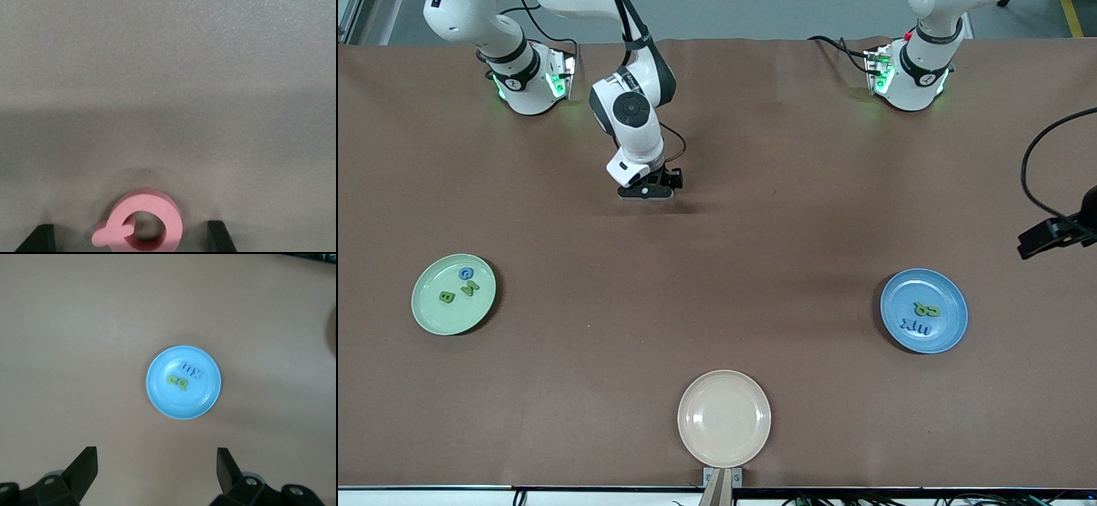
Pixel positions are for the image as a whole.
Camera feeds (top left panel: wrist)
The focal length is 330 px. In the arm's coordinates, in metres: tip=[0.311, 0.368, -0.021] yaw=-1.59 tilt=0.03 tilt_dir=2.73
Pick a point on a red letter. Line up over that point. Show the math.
Red letter: at (143, 230)
Where the gripper would land: (130, 233)
Gap right in the picture ≈ 0.007 m
Gap up in the picture ≈ 0.009 m
Picture right, in the arm's axes = (cos(yaw), sin(yaw)) = (cos(-1.59), sin(-1.59)) = (-0.019, -1.000)
Picture up, in the arm's axes = (-sin(yaw), cos(yaw)) = (1.000, -0.019)
Move = gap right * picture right + gap up * picture up = 0.007 * (-0.019, -1.000) + 0.009 * (1.000, -0.019) = (0.009, -0.007) m
Target = tip + move = (0.311, 0.368) + (0.009, -0.007) = (0.320, 0.361) m
Distance to move = sqrt(0.009^2 + (-0.007)^2) = 0.011 m
Lined up to begin with (within 0.02 m)? 0.011 < 0.02, so yes
